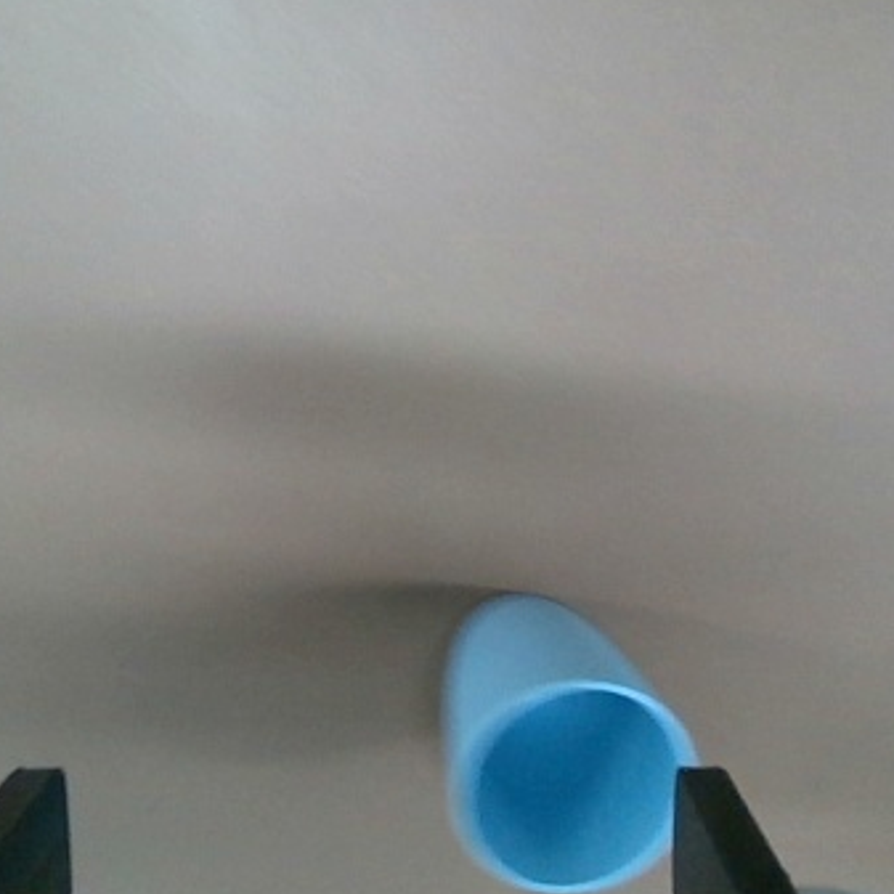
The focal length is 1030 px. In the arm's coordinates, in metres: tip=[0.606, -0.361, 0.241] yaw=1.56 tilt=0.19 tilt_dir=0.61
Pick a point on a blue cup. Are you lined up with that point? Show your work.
Blue cup: pixel (539, 829)
Spot straight below the gripper: (341, 410)
Error right in the picture ≈ 0.065 m
Error up in the picture ≈ -0.145 m
Picture right, in the arm's axes = (cos(yaw), sin(yaw)) = (cos(1.56), sin(1.56)) = (0.011, 1.000)
Picture up, in the arm's axes = (-sin(yaw), cos(yaw)) = (-1.000, 0.011)
Move = error right × picture right + error up × picture up = 0.065 × (0.011, 1.000) + (-0.145) × (-1.000, 0.011) = (0.146, 0.063) m
New position = tip + move = (0.606, -0.361) + (0.146, 0.063) = (0.752, -0.298) m
Distance to move = √(0.146² + 0.063²) = 0.159 m
Lined up (within 0.02 m)? 0.159 ≥ 0.02, so no
